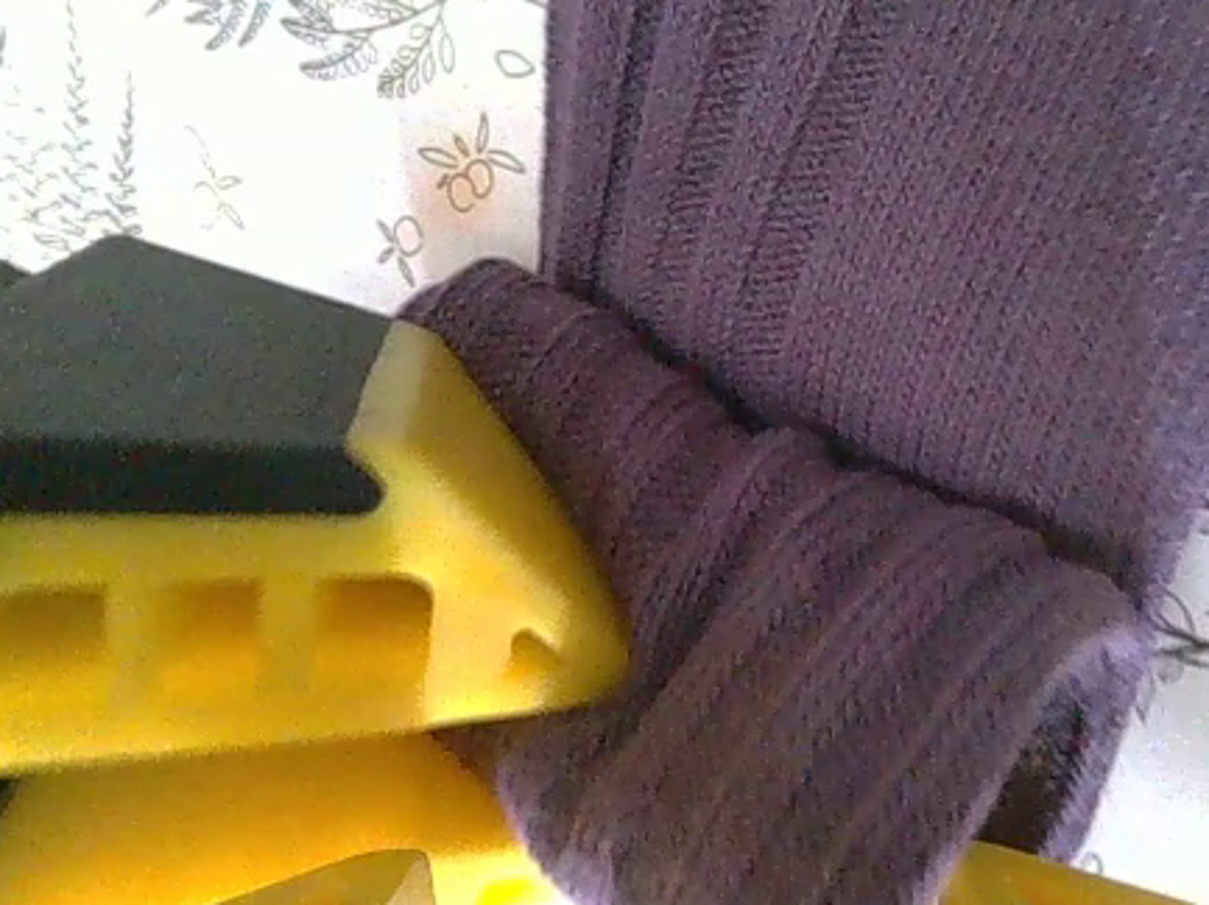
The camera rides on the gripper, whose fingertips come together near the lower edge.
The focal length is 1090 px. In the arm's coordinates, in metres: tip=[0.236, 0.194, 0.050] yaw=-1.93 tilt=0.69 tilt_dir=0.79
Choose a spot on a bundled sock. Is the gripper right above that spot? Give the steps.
Bundled sock: at (975, 132)
Spot straight below the gripper: (678, 897)
Error right in the picture ≈ 0.013 m
Error up in the picture ≈ 0.065 m
Picture right, in the arm's axes = (cos(yaw), sin(yaw)) = (cos(-1.93), sin(-1.93)) = (-0.352, -0.936)
Picture up, in the arm's axes = (-sin(yaw), cos(yaw)) = (0.936, -0.352)
Move = error right × picture right + error up × picture up = 0.013 × (-0.352, -0.936) + 0.065 × (0.936, -0.352) = (0.056, -0.035) m
New position = tip + move = (0.236, 0.194) + (0.056, -0.035) = (0.292, 0.159) m
Length of the move = √(0.056² + (-0.035)²) = 0.066 m
Lined up (within 0.02 m)? 0.066 ≥ 0.02, so no
